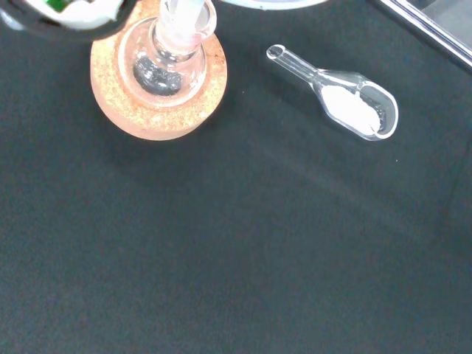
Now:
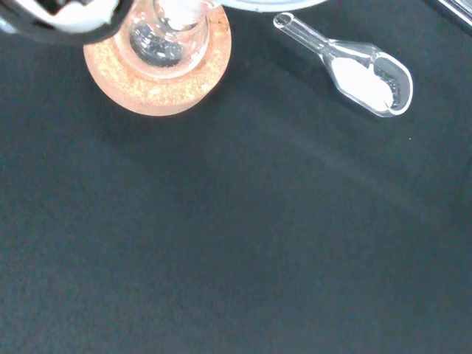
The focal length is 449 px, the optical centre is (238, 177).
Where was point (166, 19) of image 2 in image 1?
[166, 52]
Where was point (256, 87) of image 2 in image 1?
[251, 113]
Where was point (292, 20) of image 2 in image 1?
[284, 52]
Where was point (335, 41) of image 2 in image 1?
[324, 71]
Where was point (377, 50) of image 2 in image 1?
[363, 79]
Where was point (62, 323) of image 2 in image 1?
[68, 335]
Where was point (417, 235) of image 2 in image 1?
[405, 252]
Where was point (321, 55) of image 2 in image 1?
[311, 83]
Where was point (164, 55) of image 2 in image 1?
[165, 85]
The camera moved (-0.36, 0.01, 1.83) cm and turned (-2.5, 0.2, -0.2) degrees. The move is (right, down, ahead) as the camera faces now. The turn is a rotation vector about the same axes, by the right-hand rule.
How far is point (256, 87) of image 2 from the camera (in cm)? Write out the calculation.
Same point in image 1: (251, 113)
Lens distortion: small
Corrected for the turn = (251, 113) rotated by (2.5, -0.2, 0.2) degrees = (250, 93)
Parallax in x = 250 - 256 = -6 px, too small to triangulate
Estimated depth ≈ 28.6 cm
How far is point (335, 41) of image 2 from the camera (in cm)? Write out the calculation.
Same point in image 1: (324, 71)
Lens distortion: small
Corrected for the turn = (324, 71) rotated by (2.5, -0.2, 0.2) degrees = (324, 50)
Parallax in x = 324 - 335 = -11 px
Pixels from centre = 324 - 238 = 86 px
Depth = (focal length × move right - pixels from centre × move ahead) / parallax = (449 × (-0.36) - 86 × 1.83) / (-11) = (-161.64 - 157.38) / (-11) = -319.02 / (-11) = 29.0 cm
